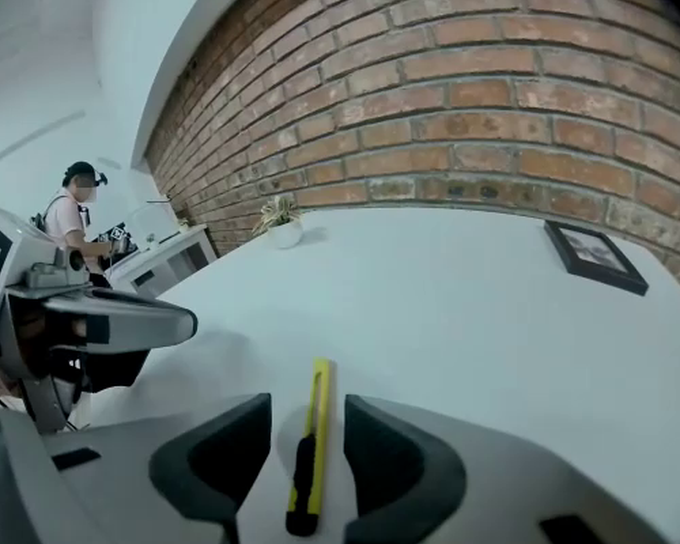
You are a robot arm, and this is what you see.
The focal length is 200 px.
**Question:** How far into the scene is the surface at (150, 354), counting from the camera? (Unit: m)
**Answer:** I'd say 0.170 metres.

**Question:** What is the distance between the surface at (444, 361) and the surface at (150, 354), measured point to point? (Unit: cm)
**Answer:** Roughly 29.9 centimetres.

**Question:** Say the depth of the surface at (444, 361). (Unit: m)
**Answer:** That's 0.120 metres.

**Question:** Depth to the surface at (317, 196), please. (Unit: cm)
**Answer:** Depth: 55.9 centimetres.

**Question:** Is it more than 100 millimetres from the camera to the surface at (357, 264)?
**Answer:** Yes.

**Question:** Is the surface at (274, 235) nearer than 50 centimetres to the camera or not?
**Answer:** Yes.

